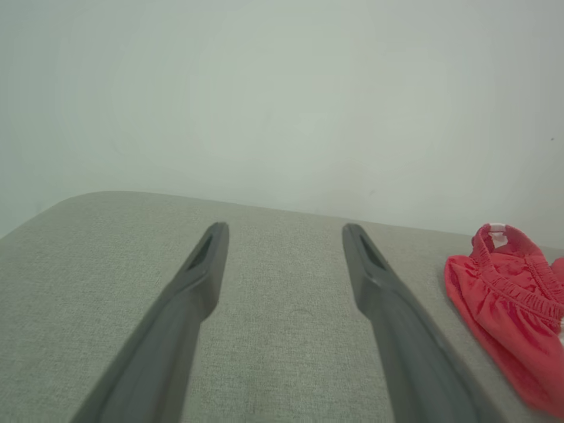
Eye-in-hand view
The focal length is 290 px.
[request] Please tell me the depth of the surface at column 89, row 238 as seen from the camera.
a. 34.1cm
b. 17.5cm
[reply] a
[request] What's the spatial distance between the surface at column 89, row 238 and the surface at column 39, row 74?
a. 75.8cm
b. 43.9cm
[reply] b
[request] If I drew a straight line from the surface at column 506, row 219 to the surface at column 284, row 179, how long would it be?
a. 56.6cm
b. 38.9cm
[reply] a
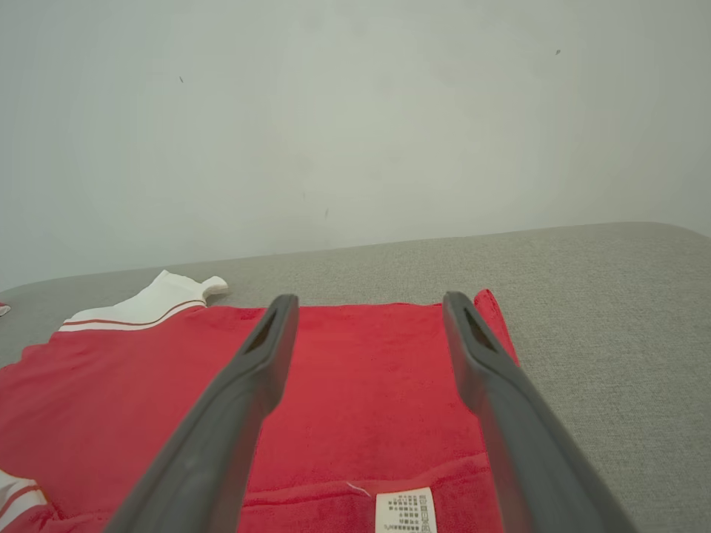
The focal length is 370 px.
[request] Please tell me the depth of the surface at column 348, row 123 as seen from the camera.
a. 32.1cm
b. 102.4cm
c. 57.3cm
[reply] c
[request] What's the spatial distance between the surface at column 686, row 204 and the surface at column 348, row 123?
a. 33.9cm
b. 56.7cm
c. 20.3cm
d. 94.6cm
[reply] b
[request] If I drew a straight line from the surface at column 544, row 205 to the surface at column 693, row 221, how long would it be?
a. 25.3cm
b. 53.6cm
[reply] a
